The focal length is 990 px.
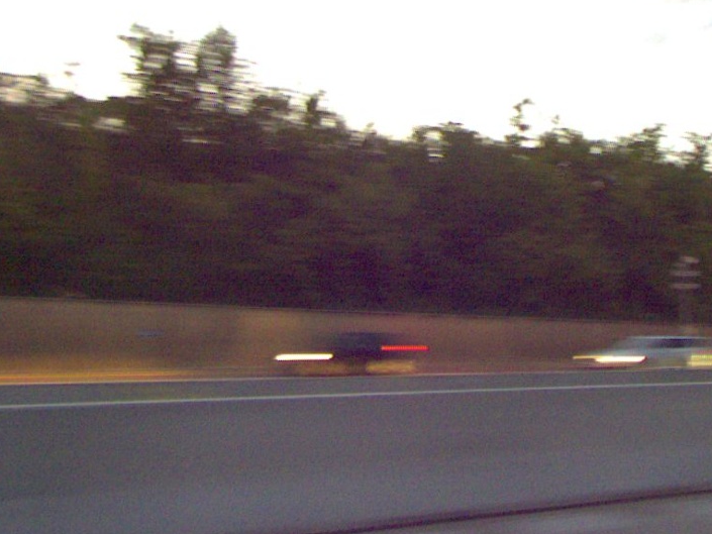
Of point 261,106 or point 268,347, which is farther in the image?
point 261,106

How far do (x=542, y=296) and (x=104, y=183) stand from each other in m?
19.1

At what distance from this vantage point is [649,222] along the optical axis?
169 feet

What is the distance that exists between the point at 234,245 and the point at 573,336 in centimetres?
1472

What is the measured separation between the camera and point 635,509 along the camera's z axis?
6.92 meters

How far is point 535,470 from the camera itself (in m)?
6.95

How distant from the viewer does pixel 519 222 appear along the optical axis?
46.8m

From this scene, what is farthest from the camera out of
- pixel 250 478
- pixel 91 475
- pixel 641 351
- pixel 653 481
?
pixel 641 351

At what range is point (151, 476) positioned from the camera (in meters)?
5.74

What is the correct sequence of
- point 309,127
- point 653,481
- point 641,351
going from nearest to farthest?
point 653,481 → point 641,351 → point 309,127

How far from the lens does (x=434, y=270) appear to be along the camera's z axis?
4260cm

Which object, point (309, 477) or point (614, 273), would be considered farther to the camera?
point (614, 273)

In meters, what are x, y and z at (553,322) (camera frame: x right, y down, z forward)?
(8.43, 2.27, 41.68)

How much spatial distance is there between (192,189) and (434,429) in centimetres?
3605

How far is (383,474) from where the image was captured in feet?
21.1

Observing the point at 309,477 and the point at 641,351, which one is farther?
the point at 641,351

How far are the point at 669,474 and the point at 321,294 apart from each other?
3269 centimetres

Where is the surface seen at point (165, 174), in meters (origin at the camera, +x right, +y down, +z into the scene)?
(-7.40, -3.47, 39.60)

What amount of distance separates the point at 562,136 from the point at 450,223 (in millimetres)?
13940

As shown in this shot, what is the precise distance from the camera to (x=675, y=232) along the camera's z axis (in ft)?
170

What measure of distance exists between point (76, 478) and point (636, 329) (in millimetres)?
40536

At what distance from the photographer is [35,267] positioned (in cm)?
3508

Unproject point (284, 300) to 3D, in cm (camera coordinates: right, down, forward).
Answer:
(-273, 124, 3856)
